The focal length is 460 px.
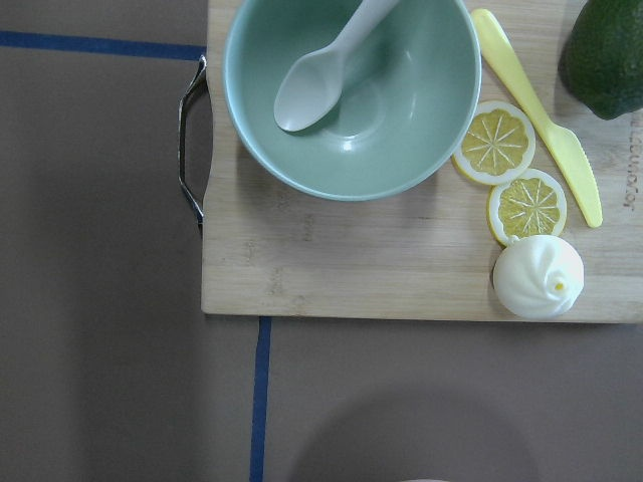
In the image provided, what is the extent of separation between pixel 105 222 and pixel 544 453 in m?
0.365

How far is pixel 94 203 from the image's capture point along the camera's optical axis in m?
0.319

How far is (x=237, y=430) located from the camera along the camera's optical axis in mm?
337

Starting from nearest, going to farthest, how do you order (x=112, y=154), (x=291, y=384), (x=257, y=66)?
(x=257, y=66), (x=112, y=154), (x=291, y=384)

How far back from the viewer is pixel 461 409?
0.347 metres

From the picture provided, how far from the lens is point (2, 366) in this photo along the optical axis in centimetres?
32.2

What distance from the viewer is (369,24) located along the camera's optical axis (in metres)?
0.257

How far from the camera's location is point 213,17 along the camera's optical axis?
0.307m

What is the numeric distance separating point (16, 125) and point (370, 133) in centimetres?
23.7

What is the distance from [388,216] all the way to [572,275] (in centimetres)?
12.7

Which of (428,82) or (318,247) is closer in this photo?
(428,82)

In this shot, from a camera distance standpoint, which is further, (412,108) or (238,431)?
(238,431)

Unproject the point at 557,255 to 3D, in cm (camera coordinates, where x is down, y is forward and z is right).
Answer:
(1.1, 30.9, 15.6)

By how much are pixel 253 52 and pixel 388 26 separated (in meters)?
0.082

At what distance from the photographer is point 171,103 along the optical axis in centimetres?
31.7

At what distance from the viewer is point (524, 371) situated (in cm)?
34.8

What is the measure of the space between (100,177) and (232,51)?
0.449 ft

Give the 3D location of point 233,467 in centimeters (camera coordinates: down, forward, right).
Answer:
(16.6, 33.9, -6.5)

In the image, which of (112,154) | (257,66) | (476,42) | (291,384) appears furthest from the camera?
(291,384)

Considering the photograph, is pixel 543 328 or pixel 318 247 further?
pixel 543 328

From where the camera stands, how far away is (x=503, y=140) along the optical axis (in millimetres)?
329

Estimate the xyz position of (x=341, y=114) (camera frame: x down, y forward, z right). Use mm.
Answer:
(-81, 301, 12)

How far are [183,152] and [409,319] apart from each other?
0.200m
